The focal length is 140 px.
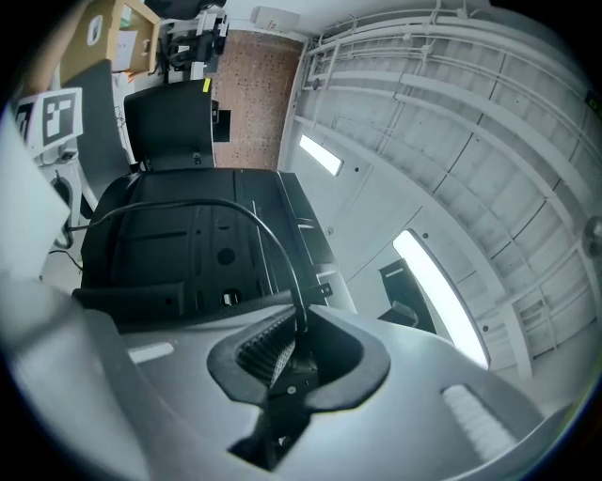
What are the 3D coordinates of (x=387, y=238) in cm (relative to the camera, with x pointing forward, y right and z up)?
(145.5, 92.4, -1.0)

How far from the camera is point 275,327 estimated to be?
0.242ft

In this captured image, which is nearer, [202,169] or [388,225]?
[202,169]

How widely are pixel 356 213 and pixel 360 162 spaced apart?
67.4 centimetres

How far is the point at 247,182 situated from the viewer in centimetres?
42.6

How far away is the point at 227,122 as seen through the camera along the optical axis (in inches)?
81.27

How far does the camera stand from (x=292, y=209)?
44.7 cm

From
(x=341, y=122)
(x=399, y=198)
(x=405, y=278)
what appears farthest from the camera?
(x=341, y=122)

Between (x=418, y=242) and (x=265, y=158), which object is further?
(x=265, y=158)

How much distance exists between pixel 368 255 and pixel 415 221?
0.74 meters

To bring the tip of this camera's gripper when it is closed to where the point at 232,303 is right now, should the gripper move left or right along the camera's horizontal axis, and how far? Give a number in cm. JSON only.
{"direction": "left", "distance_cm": 9.3}

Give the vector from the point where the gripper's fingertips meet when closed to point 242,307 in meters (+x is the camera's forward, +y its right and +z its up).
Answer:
(0.041, -0.065, -0.029)

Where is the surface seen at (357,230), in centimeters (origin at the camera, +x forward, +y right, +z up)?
(183.6, 72.0, 9.0)

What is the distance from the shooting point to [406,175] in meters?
1.00

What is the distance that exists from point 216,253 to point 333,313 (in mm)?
199

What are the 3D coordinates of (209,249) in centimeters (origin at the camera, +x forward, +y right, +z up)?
(20.5, -15.4, -2.0)

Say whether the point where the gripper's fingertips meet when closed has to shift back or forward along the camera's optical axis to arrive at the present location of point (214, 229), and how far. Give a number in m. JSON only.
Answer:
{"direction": "forward", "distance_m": 0.118}

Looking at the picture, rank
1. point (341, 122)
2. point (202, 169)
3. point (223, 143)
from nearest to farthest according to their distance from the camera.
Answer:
point (202, 169) → point (341, 122) → point (223, 143)

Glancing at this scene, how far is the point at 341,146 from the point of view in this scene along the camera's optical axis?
182.4 cm

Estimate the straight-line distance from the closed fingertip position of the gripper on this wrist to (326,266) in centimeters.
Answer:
29.5

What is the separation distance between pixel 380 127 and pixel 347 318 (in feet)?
6.28

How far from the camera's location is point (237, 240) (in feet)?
0.75

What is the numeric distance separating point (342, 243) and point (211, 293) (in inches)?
82.61

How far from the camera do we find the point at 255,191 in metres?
0.42

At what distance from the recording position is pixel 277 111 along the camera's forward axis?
8.162ft

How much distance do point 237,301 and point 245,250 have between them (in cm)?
8.2

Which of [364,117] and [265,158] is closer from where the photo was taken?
[364,117]
